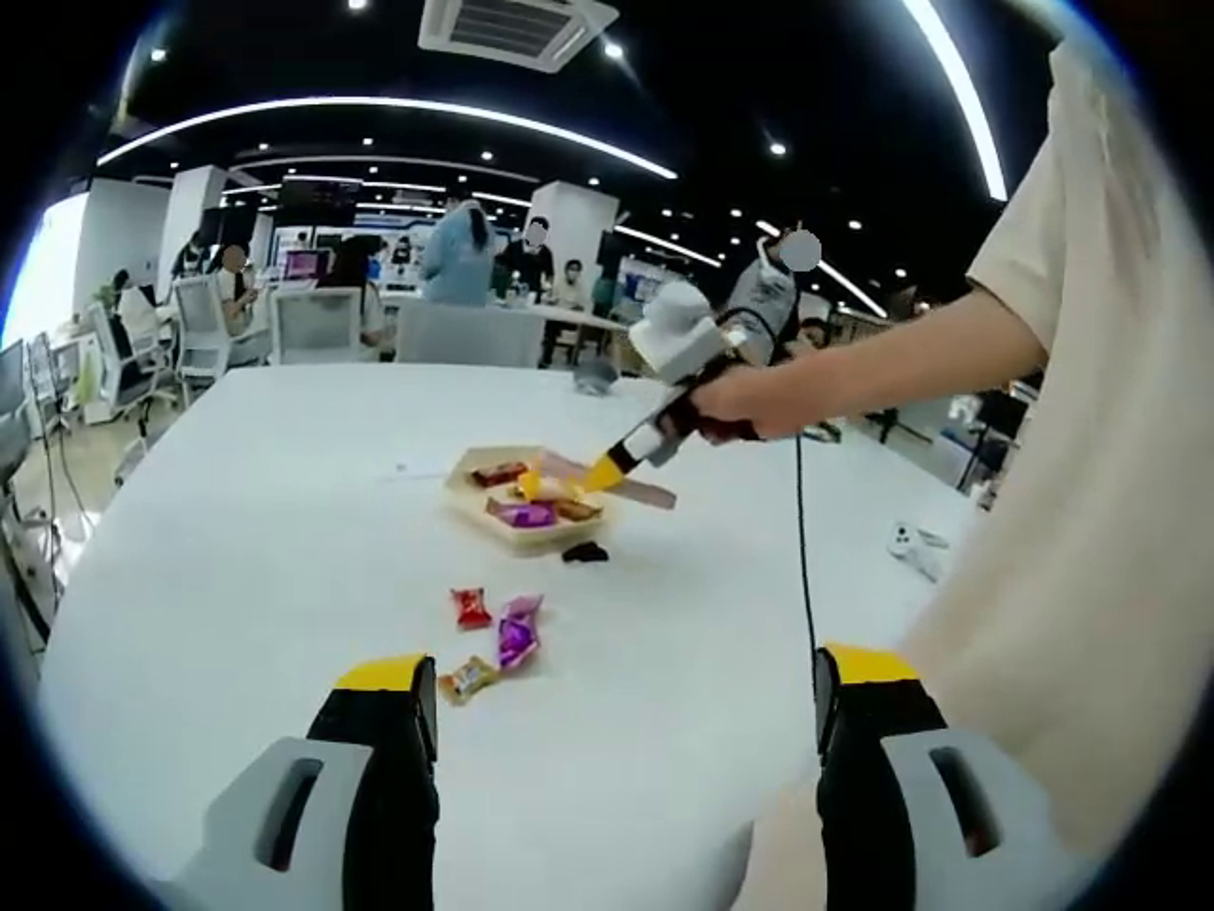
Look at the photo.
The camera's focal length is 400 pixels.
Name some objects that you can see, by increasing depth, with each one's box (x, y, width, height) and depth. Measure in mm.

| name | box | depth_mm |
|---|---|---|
| purple wrapped candy | [499, 613, 40, 59] | 284 |
| red wrapped candy | [451, 588, 42, 42] | 308 |
| black object | [561, 541, 48, 23] | 429 |
| purple wrapped candy | [486, 499, 72, 31] | 433 |
| beige hexagonal tray | [444, 446, 167, 108] | 455 |
| white game controller | [888, 522, 60, 61] | 599 |
| gray bowl | [573, 357, 45, 40] | 1015 |
| white office chair | [396, 300, 148, 68] | 1026 |
| white office chair | [269, 288, 93, 76] | 1338 |
| computer monitor | [283, 249, 45, 32] | 1803 |

